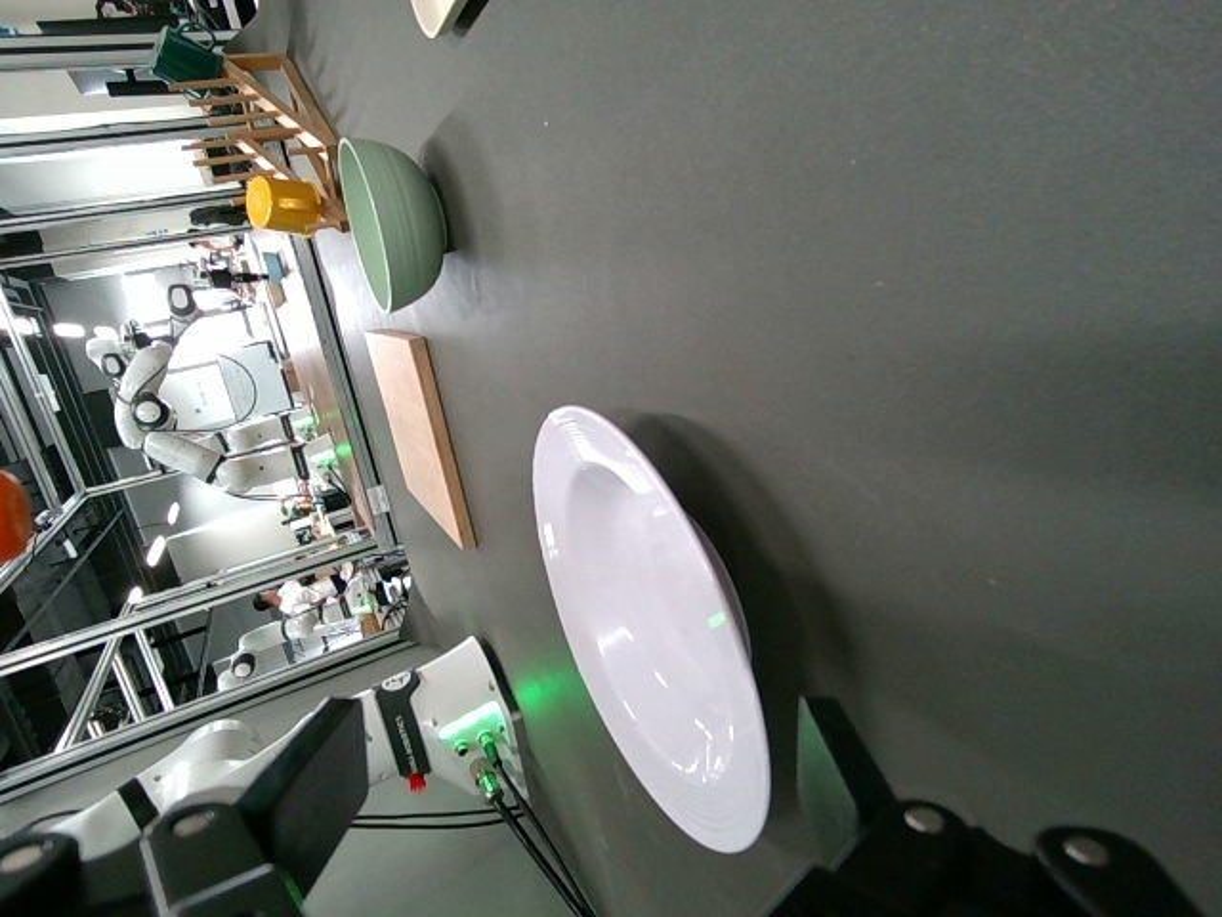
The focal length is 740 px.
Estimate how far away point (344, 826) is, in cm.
14.1
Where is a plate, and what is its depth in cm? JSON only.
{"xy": [648, 631], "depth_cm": 40.3}
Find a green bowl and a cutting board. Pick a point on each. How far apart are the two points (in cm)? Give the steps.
Green bowl: pixel (392, 222), depth ≈ 52.4 cm
Cutting board: pixel (424, 438), depth ≈ 83.6 cm
Offset in the image plane ≈ 15.5 cm
Depth offset = 83.6 - 52.4 = 31.2 cm
Distance = √(offset in the image plane² + depth offset²) = √(15.5² + 31.2²) = 34.8 cm
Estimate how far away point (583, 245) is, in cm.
36.4
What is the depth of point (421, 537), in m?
1.233
